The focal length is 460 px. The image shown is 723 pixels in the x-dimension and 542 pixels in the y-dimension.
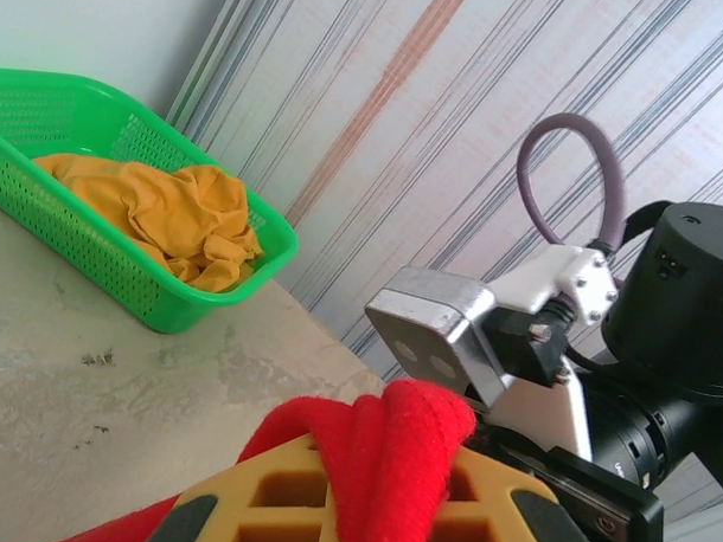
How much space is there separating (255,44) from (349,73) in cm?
16.2

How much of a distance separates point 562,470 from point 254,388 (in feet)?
1.388

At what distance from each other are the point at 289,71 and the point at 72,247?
0.414 m

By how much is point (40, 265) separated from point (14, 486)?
233 millimetres

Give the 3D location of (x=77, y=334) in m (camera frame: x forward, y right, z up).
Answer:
(0.437, -0.273, -0.061)

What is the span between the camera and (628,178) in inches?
23.58

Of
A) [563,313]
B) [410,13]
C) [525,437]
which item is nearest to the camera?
[563,313]

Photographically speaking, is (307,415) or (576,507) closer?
(307,415)

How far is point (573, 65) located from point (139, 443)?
2.135ft

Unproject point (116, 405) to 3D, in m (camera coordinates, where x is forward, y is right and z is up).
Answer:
(0.409, -0.220, -0.121)

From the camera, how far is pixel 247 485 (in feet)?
0.218

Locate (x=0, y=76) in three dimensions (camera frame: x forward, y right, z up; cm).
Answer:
(50.1, -40.0, 21.6)

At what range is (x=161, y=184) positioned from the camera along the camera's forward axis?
575 mm

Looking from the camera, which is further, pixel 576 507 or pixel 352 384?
pixel 352 384

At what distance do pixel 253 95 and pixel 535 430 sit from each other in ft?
2.298

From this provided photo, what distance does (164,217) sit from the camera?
55.8cm

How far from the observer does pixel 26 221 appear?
47.5 cm

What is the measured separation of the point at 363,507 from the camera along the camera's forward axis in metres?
0.061

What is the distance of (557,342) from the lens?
0.140 meters

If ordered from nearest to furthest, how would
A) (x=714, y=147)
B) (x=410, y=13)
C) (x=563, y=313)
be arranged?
1. (x=563, y=313)
2. (x=714, y=147)
3. (x=410, y=13)

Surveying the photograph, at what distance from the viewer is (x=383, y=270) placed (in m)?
0.736

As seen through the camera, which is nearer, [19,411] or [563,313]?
[563,313]

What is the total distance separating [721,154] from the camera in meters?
0.562
